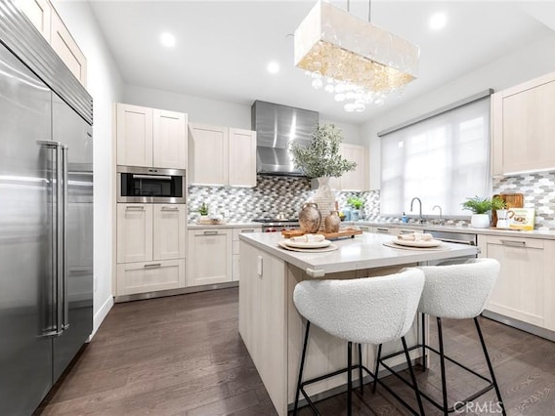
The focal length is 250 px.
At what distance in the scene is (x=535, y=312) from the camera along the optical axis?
2079 mm

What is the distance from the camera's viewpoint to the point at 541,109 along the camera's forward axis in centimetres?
226

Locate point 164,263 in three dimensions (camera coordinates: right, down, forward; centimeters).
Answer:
(-143, 70, 326)

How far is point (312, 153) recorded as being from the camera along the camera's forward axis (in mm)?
1738

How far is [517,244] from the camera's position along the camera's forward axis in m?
2.20

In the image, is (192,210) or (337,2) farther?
(192,210)

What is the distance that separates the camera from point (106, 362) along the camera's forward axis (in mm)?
1845

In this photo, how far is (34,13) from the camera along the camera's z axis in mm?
1470

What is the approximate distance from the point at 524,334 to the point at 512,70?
2809 millimetres

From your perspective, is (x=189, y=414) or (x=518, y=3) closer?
(x=189, y=414)

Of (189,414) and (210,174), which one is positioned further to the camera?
(210,174)

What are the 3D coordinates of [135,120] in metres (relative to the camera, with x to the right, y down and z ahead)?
(-1.75, -1.09, 3.19)

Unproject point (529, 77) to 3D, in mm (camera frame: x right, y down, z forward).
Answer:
(2752, -1425, 2620)

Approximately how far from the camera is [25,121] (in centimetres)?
121

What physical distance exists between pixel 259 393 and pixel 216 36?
313cm

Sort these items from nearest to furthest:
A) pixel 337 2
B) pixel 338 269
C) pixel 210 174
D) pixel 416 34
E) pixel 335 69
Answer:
pixel 338 269, pixel 335 69, pixel 337 2, pixel 416 34, pixel 210 174

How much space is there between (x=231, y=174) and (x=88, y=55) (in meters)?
2.04

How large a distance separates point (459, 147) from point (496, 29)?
136 cm

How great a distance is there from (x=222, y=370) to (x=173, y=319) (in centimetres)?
109

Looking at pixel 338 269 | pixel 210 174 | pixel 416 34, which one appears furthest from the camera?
pixel 210 174

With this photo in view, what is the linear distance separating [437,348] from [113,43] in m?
4.30

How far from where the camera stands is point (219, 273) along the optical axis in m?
3.55

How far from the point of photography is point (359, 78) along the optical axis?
1.71m
